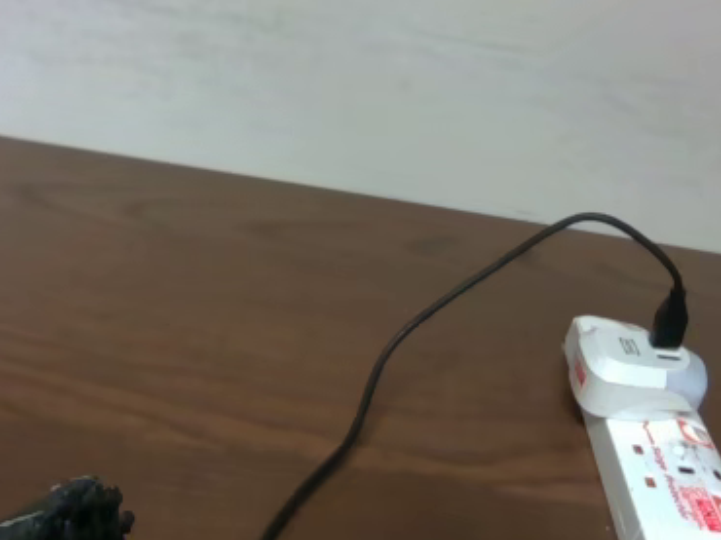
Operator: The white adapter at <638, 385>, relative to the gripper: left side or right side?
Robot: Right
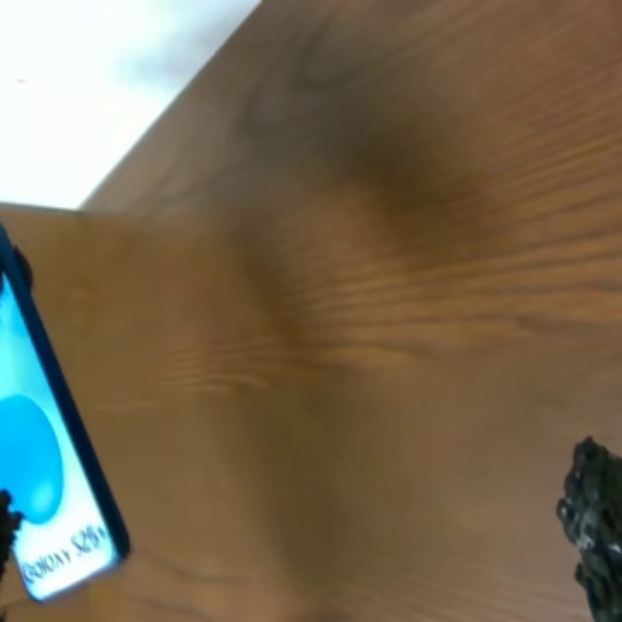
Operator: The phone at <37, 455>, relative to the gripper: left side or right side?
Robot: Left
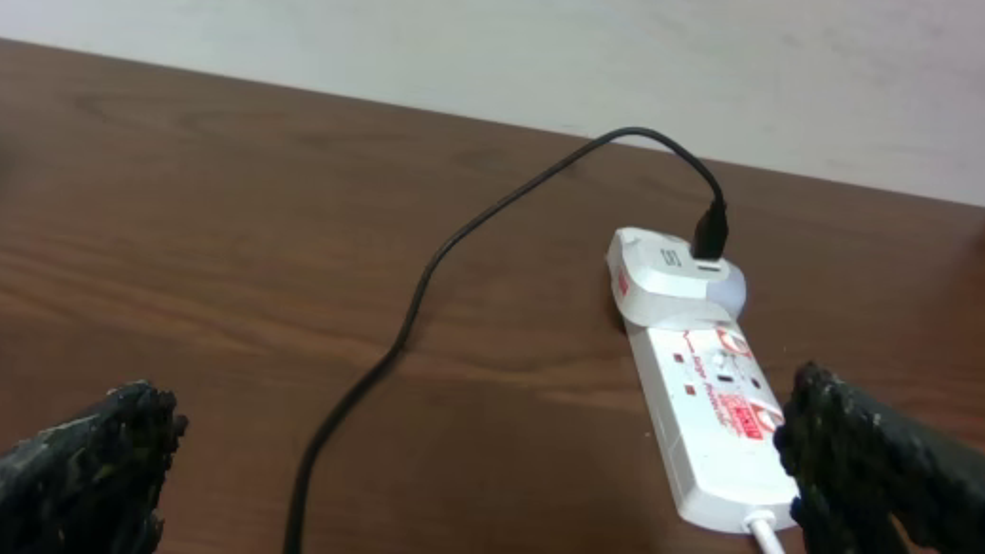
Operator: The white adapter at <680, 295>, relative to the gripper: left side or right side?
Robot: Right
